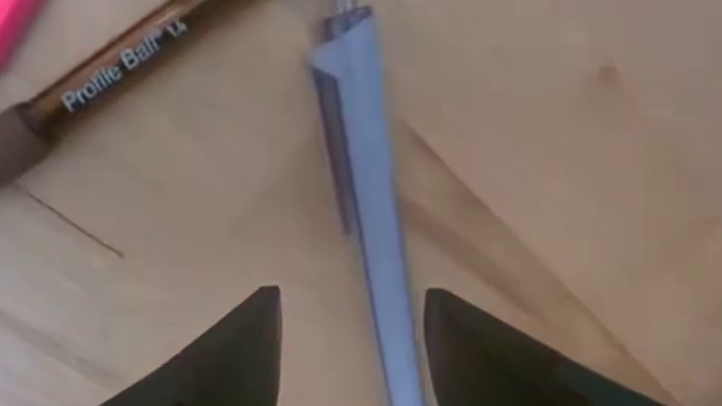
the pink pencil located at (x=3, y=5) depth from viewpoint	3.5 in
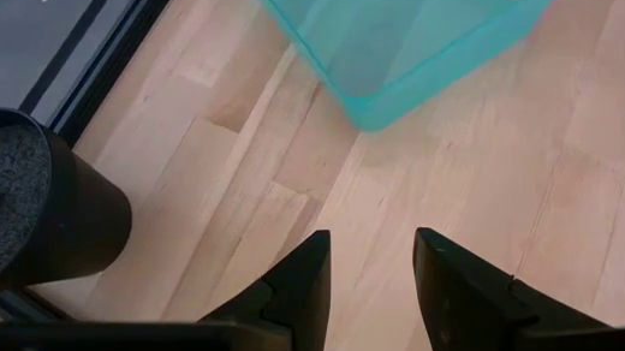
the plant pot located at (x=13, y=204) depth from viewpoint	9.9 in
